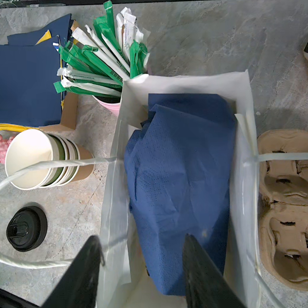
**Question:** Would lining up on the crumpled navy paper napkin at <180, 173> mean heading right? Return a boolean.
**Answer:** true

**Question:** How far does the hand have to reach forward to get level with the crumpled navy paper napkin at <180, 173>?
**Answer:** about 8.1 cm

